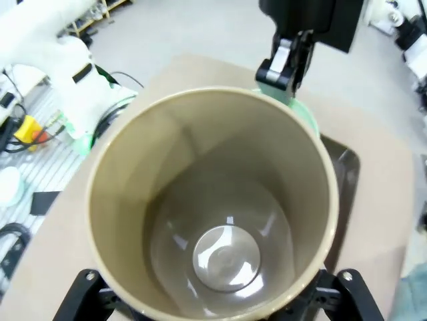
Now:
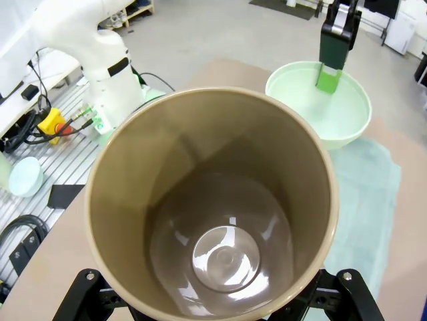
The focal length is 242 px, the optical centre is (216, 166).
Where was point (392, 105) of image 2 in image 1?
[379, 86]
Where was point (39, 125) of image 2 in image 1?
[15, 134]
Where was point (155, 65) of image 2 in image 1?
[136, 56]
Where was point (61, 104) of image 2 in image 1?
[36, 111]
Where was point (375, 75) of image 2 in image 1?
[361, 56]
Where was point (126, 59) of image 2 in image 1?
[90, 64]
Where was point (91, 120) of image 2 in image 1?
[63, 126]
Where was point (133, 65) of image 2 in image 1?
[114, 57]
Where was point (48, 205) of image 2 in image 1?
[31, 213]
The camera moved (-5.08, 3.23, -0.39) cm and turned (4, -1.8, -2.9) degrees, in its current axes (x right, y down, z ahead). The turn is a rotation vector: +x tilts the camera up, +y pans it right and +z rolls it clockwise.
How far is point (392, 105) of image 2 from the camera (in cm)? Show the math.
Match in image 1: (379, 86)
Lens distortion: too large to triangulate
Depth ≈ 181.1 cm
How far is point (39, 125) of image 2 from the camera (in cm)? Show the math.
Match in image 1: (15, 134)
Lens distortion: too large to triangulate
Depth ≈ 53.1 cm
